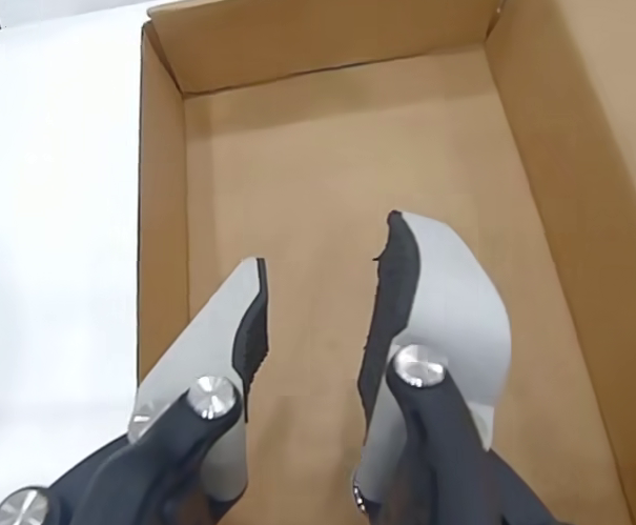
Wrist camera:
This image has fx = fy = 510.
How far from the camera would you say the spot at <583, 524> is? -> Around 8.6 inches.
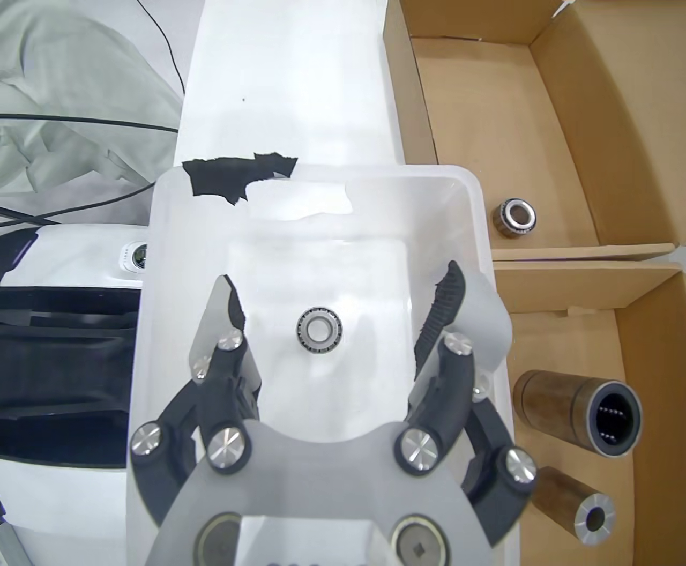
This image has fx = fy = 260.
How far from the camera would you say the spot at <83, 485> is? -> Around 14.0 inches.
